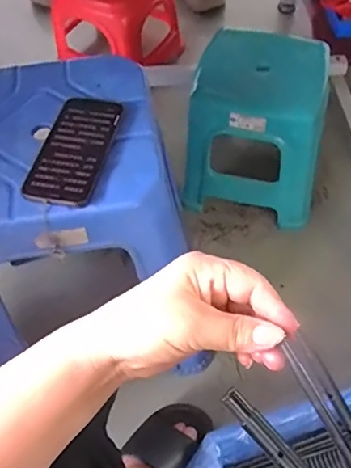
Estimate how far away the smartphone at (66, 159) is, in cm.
59.4
